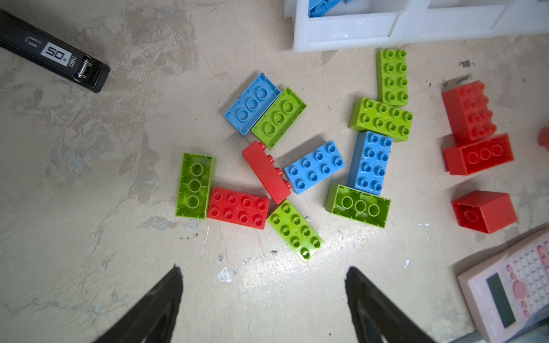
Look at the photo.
Q: Left/right offset of the lime green brick at (288, 223) with respect to the end effector? In cm, please.
A: right: 2.9
Q: Give the vertical distance between the gripper's pointing direction and the blue studded plastic brick at (262, 93) in the hand-mounted camera view. In cm, please.
A: up: 5.7
Q: In the approach direction, what's the distance between the fingertips and the lime green brick at (288, 223)? In cm, please. Digits only.
A: 10.2
Q: Along the approach direction, how far must the gripper still advance to reach the blue studded plastic brick at (262, 93)? In cm, please. Digits only.
A: 17.4
